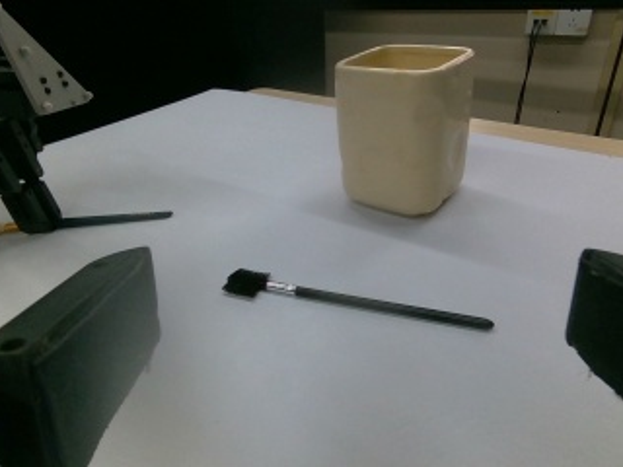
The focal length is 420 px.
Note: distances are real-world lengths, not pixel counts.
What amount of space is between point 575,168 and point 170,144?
0.433 metres

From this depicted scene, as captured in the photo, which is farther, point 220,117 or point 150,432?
point 220,117

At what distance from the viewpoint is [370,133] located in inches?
11.75

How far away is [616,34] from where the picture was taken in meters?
1.155

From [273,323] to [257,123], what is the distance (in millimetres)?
366

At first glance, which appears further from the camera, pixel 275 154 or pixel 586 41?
pixel 586 41

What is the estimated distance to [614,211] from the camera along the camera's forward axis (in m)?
0.304

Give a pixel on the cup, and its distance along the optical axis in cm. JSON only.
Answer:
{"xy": [405, 125], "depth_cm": 27.8}

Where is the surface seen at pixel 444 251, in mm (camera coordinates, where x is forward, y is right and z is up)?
(285, 91, -13)

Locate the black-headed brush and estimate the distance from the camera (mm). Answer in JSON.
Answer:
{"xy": [359, 300], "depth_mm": 249}

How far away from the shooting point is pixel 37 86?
296mm

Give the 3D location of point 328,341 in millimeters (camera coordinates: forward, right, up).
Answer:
(229, 9, -59)

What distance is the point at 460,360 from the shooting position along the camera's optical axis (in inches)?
8.23

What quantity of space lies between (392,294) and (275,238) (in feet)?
0.346

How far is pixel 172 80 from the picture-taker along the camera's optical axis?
3.175 feet

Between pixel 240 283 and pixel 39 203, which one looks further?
pixel 39 203

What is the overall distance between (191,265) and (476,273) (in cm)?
19.2

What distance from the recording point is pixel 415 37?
1491 mm

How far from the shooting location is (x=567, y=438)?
0.559ft
